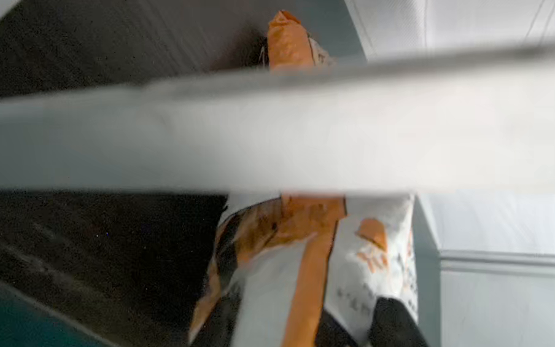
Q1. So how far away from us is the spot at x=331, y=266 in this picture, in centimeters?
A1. About 9.0 centimeters.

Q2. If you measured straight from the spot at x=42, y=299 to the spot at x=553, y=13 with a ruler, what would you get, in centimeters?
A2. The distance is about 44.1 centimeters.

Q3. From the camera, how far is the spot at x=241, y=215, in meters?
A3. That's 0.123 meters.

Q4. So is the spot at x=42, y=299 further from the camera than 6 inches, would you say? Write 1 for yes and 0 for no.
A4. 0

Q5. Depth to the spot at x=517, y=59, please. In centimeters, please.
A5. That's 3.7 centimeters.

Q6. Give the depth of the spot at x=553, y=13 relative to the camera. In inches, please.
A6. Around 14.2 inches.

